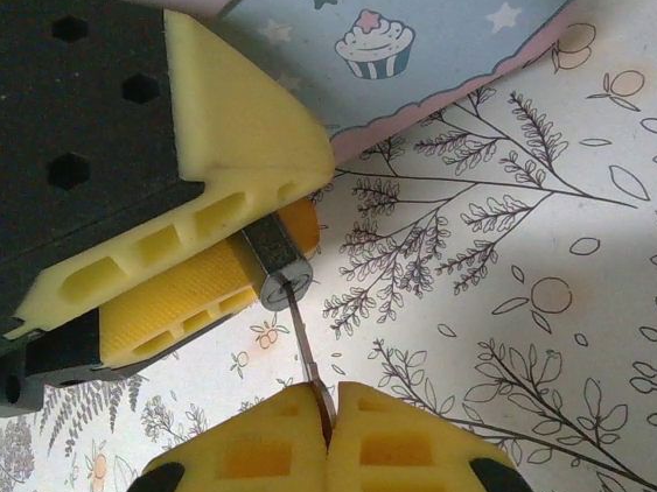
[request] For this image, determine the depth of the pale blue tin @ (433, 40).
[reply] roughly 10.1 cm
[request] Which is nearer to us in this shot, the padlock @ (279, 264) or the counter @ (550, 309)?
[reply] the padlock
[request] what is distance of the spot at pixel (642, 145) to the camera
[reply] roughly 10.5 cm
[request] How far away does the spot at pixel (498, 41) sit from the point where this was shot?
[reply] roughly 10.5 cm
[request] If I'm looking through this camera, how far away is the spot at pixel (180, 48)?
[reply] roughly 7.3 cm
[request] Range to the spot at pixel (473, 382)?
[reply] roughly 11.6 cm
[request] How far off is the spot at pixel (215, 406) from whoever took this picture?
[reply] roughly 17.3 cm
